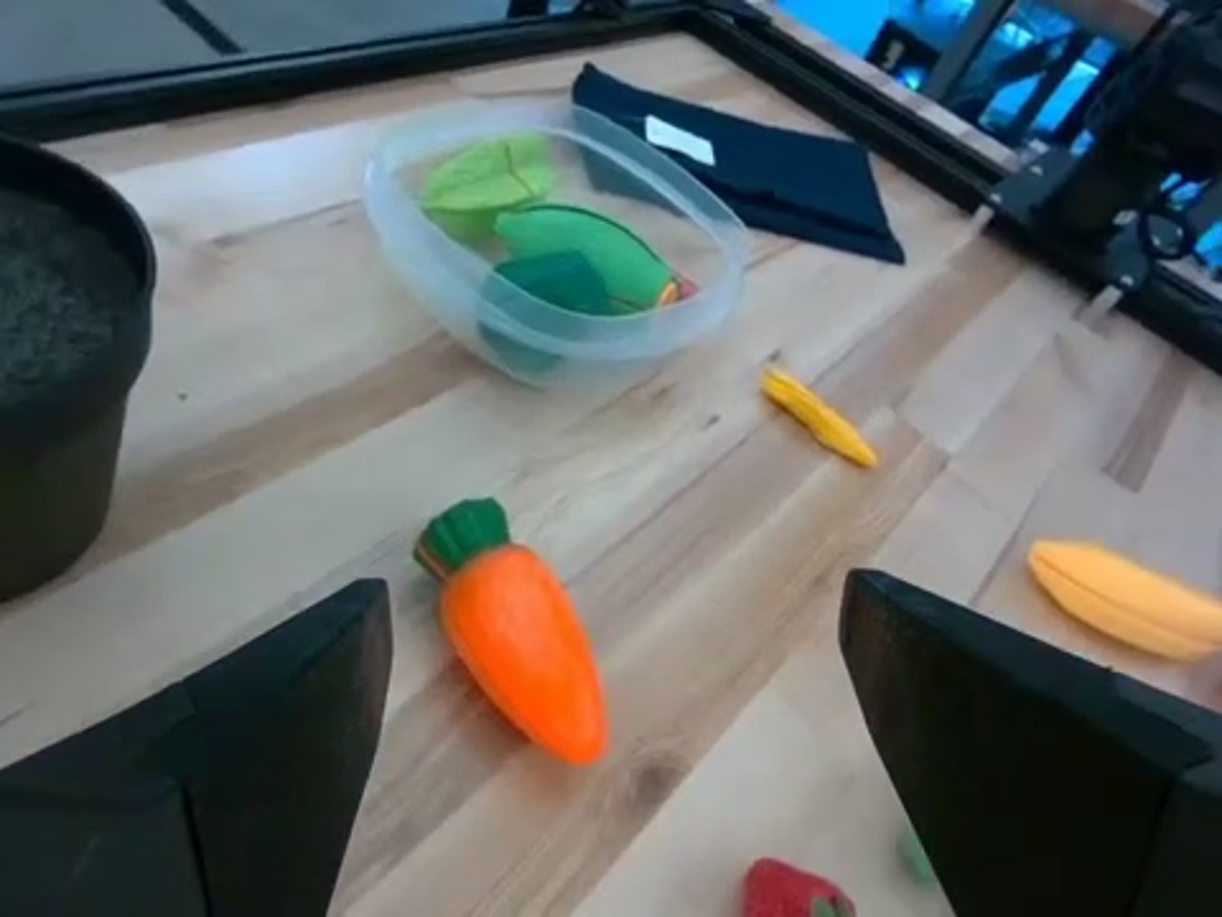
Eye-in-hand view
To fit around the orange carrot near 518,648, the fingers should spread 39 mm.
The real-world length of the orange carrot near 518,648 comes to approximately 92 mm.
Seen from the camera, the orange carrot near 518,648 lies at a depth of 253 mm.
